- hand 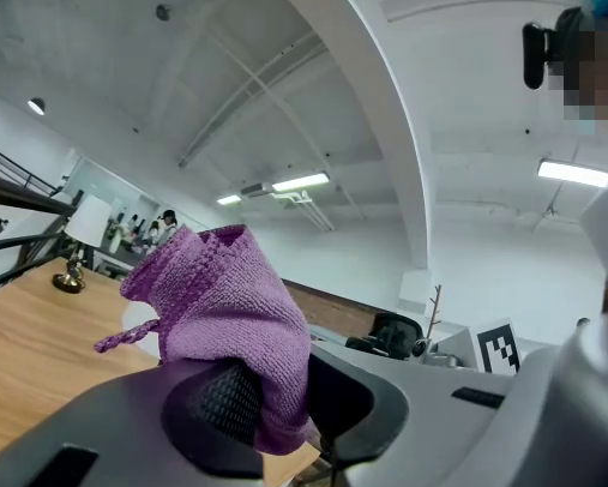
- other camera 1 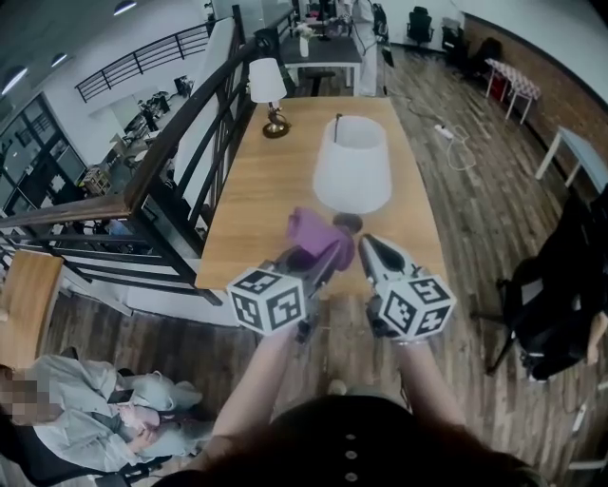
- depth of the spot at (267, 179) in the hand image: 4.4 m.
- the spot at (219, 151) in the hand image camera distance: 3.9 m.
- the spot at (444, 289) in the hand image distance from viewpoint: 2.4 m.
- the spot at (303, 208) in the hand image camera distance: 3.7 m.
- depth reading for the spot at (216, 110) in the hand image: 2.8 m.
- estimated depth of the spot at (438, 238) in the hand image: 2.8 m.
